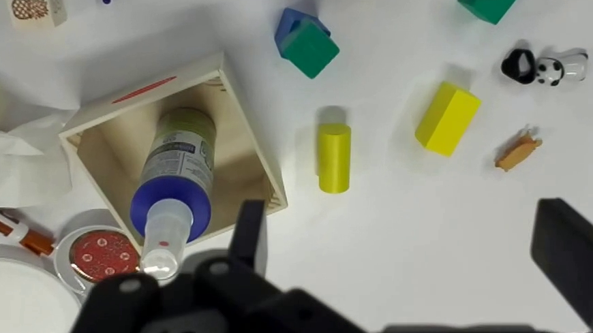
Relative to the camera, point (x=7, y=153) sits at a depth of 0.402 m.
The estimated distance from point (x=343, y=159) to the green cube at pixel (x=310, y=50) is 0.139 m.
In camera coordinates, point (x=290, y=246) has a depth of 0.524 m.
Going straight from point (x=290, y=246) to point (x=542, y=279) covers 0.306 m.
Comparing the green cube at pixel (x=310, y=50) with point (x=33, y=203), the nearer to the camera is the green cube at pixel (x=310, y=50).
When point (x=542, y=279) and point (x=352, y=103) are compared by distance to the camera, the closer is point (x=352, y=103).
The distance between the lens and point (x=399, y=65) is 0.446 m.
